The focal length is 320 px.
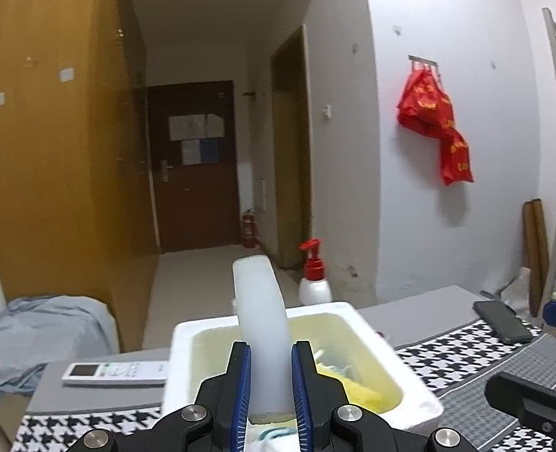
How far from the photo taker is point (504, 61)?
5.172 feet

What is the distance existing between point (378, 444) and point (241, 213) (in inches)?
155.48

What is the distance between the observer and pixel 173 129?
3.551m

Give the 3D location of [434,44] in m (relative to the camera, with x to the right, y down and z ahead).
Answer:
(0.839, -1.012, 1.399)

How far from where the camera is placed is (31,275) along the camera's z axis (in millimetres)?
1144

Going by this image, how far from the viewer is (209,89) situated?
3.582m

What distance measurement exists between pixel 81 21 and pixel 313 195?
1.772 metres

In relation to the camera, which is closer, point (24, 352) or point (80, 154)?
point (24, 352)

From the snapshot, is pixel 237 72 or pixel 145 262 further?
pixel 237 72

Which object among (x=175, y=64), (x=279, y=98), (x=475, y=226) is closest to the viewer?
(x=475, y=226)

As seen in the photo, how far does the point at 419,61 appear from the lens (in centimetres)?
138.9

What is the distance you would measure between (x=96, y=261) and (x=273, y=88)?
7.166ft

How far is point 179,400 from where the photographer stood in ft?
0.597

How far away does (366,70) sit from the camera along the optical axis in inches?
55.72

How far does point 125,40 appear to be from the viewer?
1875 millimetres

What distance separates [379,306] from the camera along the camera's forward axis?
639 mm

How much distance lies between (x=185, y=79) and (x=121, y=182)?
7.338 ft

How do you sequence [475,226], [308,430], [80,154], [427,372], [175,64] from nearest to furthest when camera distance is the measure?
[308,430], [427,372], [80,154], [475,226], [175,64]

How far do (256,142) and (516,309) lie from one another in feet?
9.783

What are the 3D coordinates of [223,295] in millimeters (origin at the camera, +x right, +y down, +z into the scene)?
(-443, 559, 2538)

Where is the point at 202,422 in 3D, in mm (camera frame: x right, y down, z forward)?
(-18, 46, 64)

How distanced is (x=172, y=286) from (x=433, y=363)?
2639 mm

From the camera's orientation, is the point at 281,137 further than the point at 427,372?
Yes
